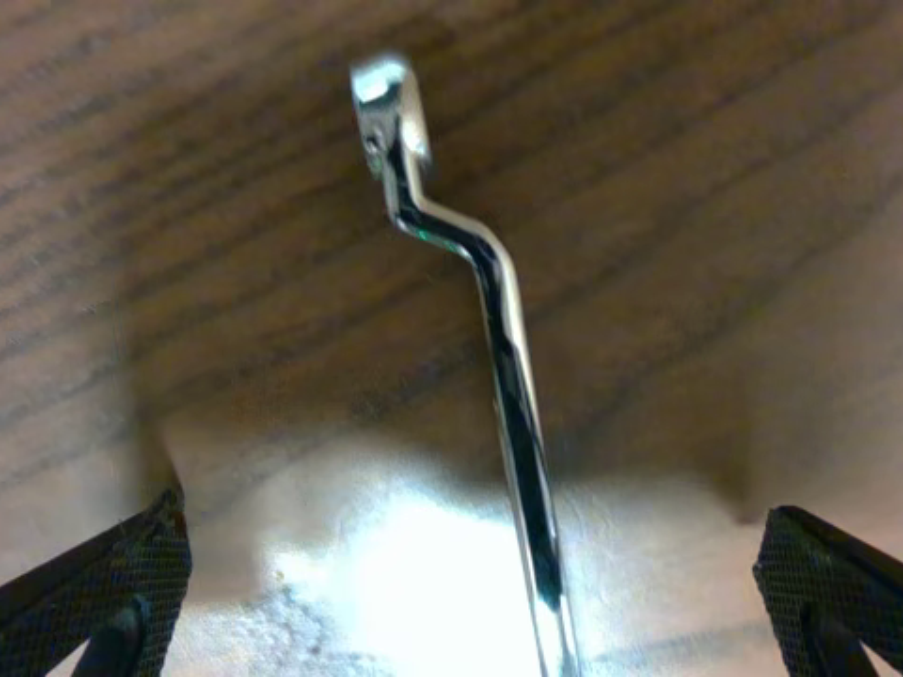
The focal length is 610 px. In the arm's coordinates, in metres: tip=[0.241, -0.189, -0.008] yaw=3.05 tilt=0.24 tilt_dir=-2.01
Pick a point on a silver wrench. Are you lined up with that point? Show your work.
Silver wrench: pixel (394, 140)
Going straight down, the gripper lands at: (462, 541)
Gap right in the image ≈ -0.010 m
Gap up in the image ≈ 0.062 m
Image right, in the arm's axes = (cos(yaw), sin(yaw)) = (cos(3.05), sin(3.05)) = (-0.996, 0.091)
Image up, in the arm's axes = (-sin(yaw), cos(yaw)) = (-0.091, -0.996)
Move = gap right · image right + gap up · image up = -0.010 · (-0.996, 0.091) + 0.062 · (-0.091, -0.996) = (0.004, -0.063) m
Goal = tip + move = (0.241, -0.189) + (0.004, -0.063) = (0.245, -0.252) m
Distance to move = √(0.004² + (-0.063)²) = 0.063 m
Lined up (within 0.02 m)? 0.063 ≥ 0.02, so no
